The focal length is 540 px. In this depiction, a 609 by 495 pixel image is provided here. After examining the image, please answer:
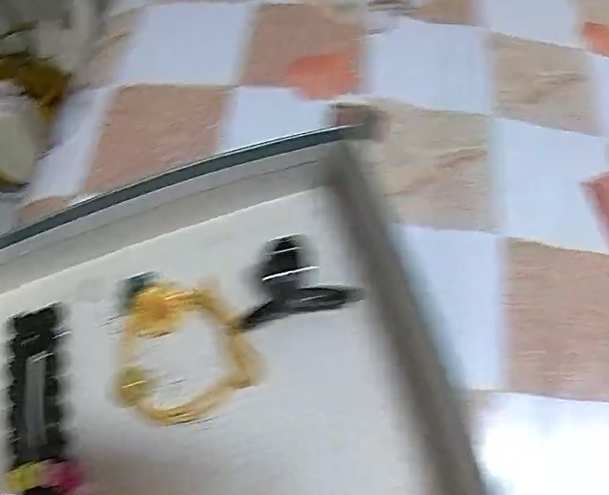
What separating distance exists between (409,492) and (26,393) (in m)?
0.152

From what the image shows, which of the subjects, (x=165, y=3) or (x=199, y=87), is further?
(x=165, y=3)

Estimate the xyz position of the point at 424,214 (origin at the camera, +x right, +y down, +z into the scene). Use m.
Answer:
(0.051, -0.015, 0.230)

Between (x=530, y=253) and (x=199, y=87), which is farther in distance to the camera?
(x=199, y=87)

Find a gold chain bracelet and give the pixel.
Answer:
[185,361]

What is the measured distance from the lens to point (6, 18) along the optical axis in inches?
35.55

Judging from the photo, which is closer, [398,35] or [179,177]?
[179,177]

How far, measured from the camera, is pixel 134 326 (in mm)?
201

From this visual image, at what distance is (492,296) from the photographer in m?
0.213

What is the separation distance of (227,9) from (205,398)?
214 millimetres

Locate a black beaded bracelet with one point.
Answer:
[36,382]

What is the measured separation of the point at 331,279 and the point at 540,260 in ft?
0.301

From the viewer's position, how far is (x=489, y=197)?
0.765 feet

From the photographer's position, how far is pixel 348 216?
0.728 ft

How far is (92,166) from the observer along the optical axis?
244 mm

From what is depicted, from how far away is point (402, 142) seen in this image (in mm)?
246

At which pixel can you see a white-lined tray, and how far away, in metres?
[393, 288], 0.197 metres

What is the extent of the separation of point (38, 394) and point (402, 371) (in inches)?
5.52

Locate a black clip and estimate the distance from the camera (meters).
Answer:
(292,282), 0.196 meters

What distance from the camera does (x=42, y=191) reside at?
0.244m

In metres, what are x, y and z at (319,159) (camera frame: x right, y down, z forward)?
(0.006, -0.035, 0.214)
